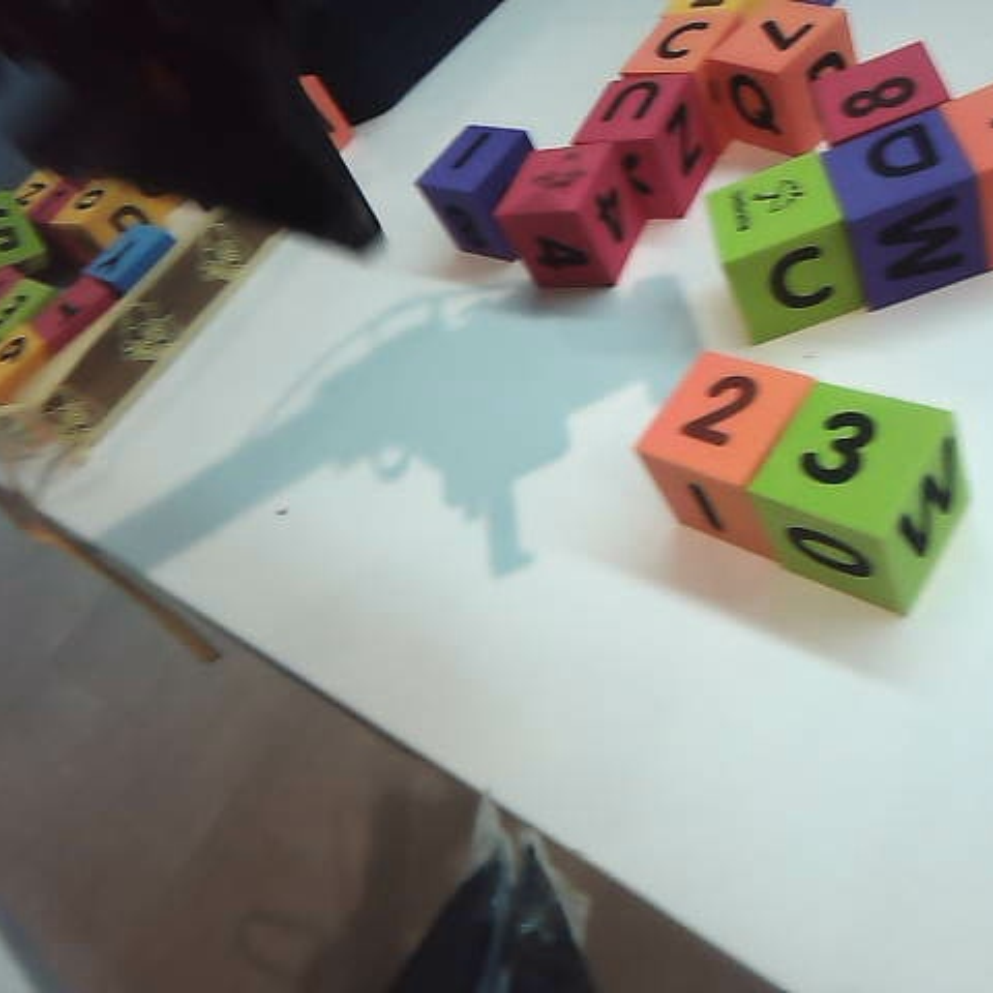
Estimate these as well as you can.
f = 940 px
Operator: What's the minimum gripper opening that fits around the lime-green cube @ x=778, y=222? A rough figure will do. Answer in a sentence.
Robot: I'd estimate 5 cm.
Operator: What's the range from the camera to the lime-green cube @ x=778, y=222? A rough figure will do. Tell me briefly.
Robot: 38 cm, roughly.
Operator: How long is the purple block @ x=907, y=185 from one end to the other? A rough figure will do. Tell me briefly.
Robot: About 7 cm, I think.
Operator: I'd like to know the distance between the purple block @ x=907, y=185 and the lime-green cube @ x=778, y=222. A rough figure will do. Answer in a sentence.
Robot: The distance is about 5 cm.
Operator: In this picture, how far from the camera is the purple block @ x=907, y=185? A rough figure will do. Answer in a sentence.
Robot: I'd estimate 37 cm.
